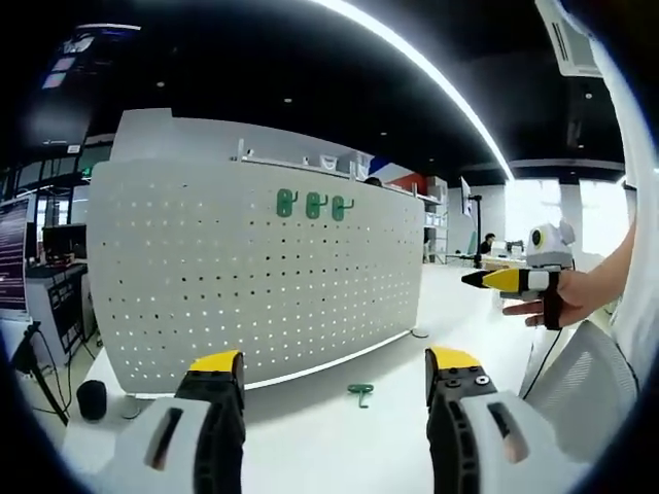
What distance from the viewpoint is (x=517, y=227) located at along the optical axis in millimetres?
3944

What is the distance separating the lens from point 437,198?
4772mm

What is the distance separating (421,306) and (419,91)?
2615mm

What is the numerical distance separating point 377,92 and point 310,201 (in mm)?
2625

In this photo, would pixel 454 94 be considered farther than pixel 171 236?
Yes

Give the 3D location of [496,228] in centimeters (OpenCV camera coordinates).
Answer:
(416.6, -56.5, 435.9)

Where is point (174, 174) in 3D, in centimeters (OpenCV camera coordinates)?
(-21.4, -10.4, 22.4)

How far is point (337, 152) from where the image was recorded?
338.2 cm

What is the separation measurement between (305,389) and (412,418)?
0.623 feet

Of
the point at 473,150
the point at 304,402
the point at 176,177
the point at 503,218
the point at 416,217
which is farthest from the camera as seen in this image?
the point at 503,218

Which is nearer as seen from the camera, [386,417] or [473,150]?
[386,417]

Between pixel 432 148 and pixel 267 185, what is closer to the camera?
pixel 267 185

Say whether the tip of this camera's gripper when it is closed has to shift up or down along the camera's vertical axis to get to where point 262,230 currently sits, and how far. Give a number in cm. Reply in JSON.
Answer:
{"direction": "up", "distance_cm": 8.2}

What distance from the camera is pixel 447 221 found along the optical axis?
16.457ft

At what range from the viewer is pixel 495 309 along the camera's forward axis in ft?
2.207

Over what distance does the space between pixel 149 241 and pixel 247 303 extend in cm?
17.3

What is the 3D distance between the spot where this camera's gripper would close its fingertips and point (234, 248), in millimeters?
220

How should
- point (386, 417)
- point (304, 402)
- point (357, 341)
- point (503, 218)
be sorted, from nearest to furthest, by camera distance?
point (386, 417) < point (304, 402) < point (357, 341) < point (503, 218)

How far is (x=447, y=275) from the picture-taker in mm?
1462

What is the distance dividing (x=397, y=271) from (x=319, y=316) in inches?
8.93

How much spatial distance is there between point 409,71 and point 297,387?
2.776 metres

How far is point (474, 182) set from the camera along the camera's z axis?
4682mm

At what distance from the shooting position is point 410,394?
0.992ft

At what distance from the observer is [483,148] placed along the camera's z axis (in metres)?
3.176

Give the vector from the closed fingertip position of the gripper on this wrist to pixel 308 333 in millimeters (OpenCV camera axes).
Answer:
(-41, 99, 248)

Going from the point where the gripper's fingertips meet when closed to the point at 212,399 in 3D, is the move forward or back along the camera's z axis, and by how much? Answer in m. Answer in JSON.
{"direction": "back", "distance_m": 0.067}

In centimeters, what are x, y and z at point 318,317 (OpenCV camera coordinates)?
(-2.5, 12.0, 38.2)
